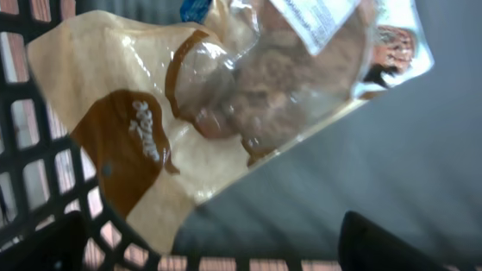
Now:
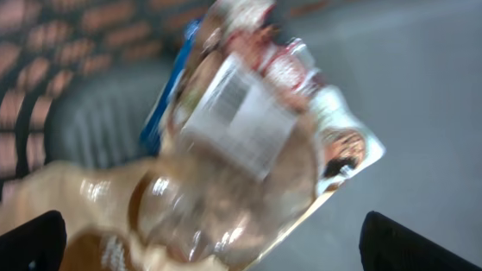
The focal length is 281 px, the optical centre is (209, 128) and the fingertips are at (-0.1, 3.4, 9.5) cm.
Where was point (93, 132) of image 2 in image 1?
[127, 2]
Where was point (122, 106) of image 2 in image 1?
out of view
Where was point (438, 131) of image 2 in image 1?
out of view
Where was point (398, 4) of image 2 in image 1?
out of view
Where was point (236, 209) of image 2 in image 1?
[273, 93]
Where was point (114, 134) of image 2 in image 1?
[148, 8]
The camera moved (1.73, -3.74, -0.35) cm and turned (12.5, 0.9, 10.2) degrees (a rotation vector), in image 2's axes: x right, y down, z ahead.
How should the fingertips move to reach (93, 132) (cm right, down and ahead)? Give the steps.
Same point in image 1: (127, 2)
Lens distortion: small
Corrected for the turn = (127, 2) rotated by (-12.5, -0.9, -10.2) degrees = (113, 85)
Shift in y = 85 - 132 = -47 px
Pixels from centre = 85 - 128 = -43 px
Depth = (focal length * move down - pixels from centre * move ahead) / shift = (281 * (-3.74) - (-43) * (-0.35)) / (-47) = (-1050.94 - 15.05) / (-47) = -1065.99 / (-47) = 22.7 cm
Right of the camera = (x - centre x) * depth / focal length = (93 - 209) * 22.7 / 281 = -9.4 cm
Down from the camera = (y - centre y) * depth / focal length = (132 - 128) * 22.7 / 281 = 0.3 cm
Offset = (right, down, depth) - fingertips = (-9.4, 0.3, 22.7) - (-0.1, 3.4, 9.5) = (-9.3, -3.1, 13.2) cm
Is that point where the fingertips would close? no
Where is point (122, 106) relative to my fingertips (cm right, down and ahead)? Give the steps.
Same point in image 1: out of view, so can't triangulate
Estimated depth ~ 22.9 cm
Right of the camera = (x - centre x) * depth / focal length = (122 - 209) * 22.9 / 281 = -7.1 cm
Down from the camera = (y - centre y) * depth / focal length = (106 - 128) * 22.9 / 281 = -1.8 cm
Offset = (right, down, depth) - fingertips = (-7.1, -1.8, 22.9) - (-0.1, 3.4, 9.5) = (-7.0, -5.2, 13.4) cm
Is that point where the fingertips would close? no
